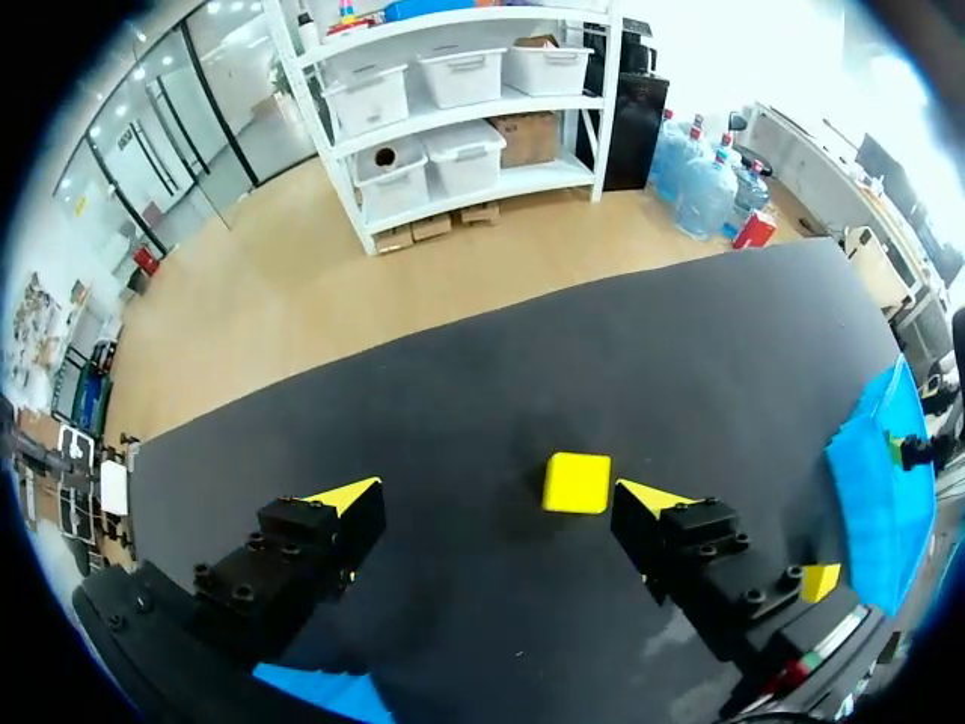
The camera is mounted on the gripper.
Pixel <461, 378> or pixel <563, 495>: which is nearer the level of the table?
Pixel <461, 378>.
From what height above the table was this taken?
20 centimetres.
